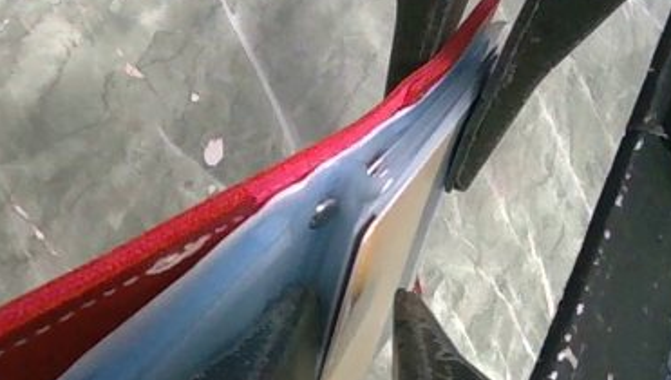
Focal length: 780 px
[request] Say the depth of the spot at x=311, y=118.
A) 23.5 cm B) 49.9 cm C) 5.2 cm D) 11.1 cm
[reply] A)
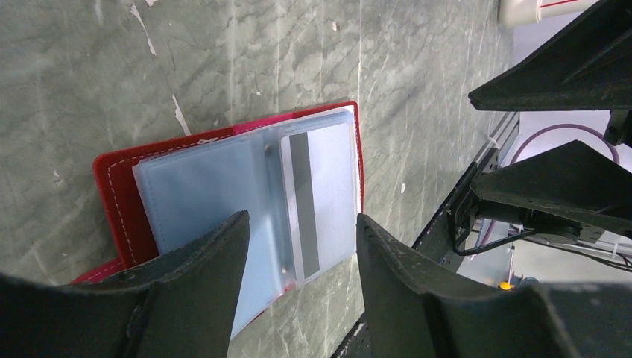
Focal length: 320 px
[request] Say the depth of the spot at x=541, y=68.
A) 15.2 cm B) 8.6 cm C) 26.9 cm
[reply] A)
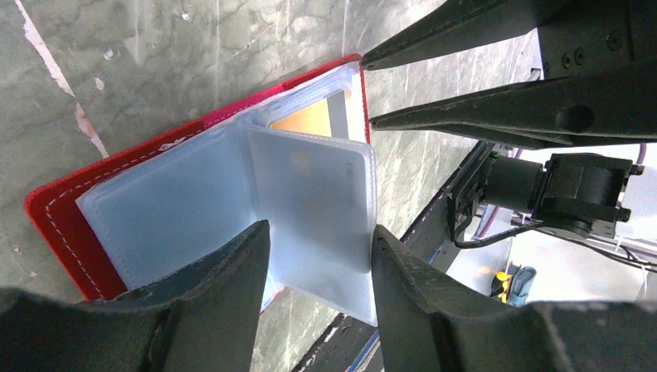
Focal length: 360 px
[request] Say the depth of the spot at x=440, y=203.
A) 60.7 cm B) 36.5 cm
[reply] B)
